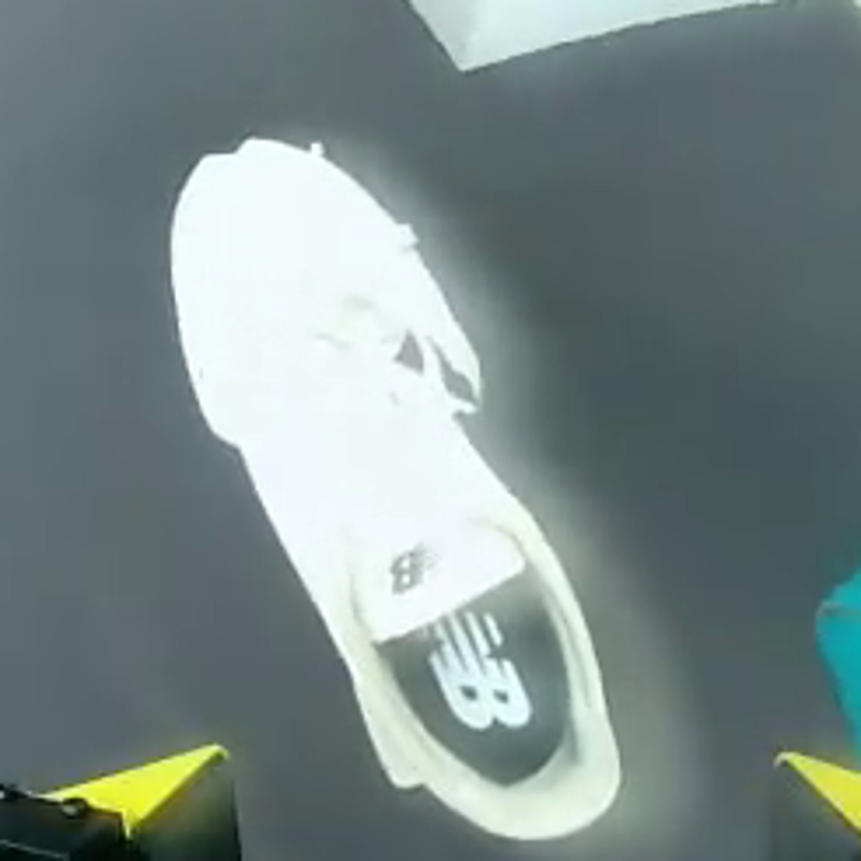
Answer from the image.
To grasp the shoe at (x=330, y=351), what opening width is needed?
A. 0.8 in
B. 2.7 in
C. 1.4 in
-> B
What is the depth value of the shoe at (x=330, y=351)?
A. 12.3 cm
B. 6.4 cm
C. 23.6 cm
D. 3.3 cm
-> C
